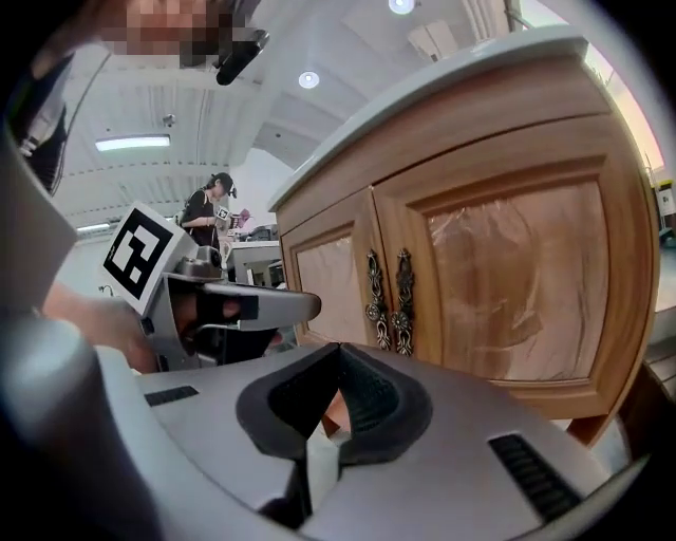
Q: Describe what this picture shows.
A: A fisheye view from a gripper shows a wooden cabinet with two closed doors and ornate metal pulls, with another gripper bearing a black-and-white marker to the left and a person in a dark cap in the background.
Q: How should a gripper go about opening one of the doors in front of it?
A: Grasp the ornate metal pull near the door's inner edge and draw it gently outward.
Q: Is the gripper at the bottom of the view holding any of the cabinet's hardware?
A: No, it isn't holding any of the cabinet's hardware.
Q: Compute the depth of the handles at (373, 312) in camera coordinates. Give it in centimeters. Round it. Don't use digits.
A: twenty centimetres
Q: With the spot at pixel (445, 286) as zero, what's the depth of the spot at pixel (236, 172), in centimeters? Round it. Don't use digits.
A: two hundred thirty-seven centimetres
